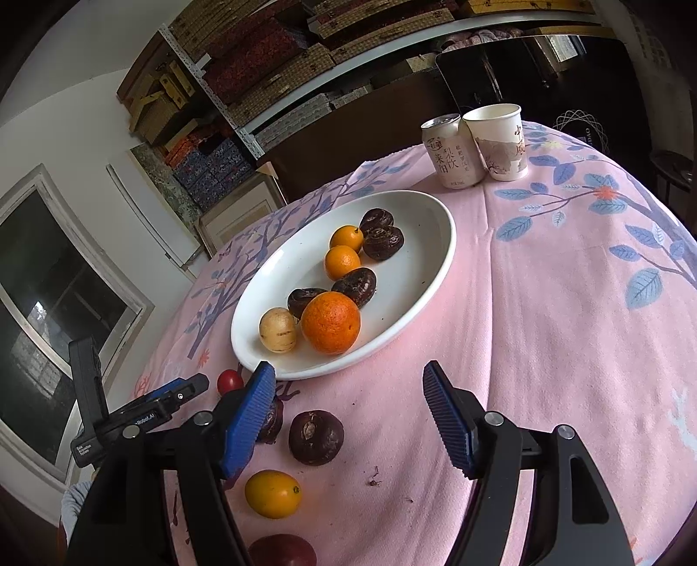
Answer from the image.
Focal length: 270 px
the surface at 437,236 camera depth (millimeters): 240
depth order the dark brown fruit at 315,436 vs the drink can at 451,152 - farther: drink can
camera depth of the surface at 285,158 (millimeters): 1112
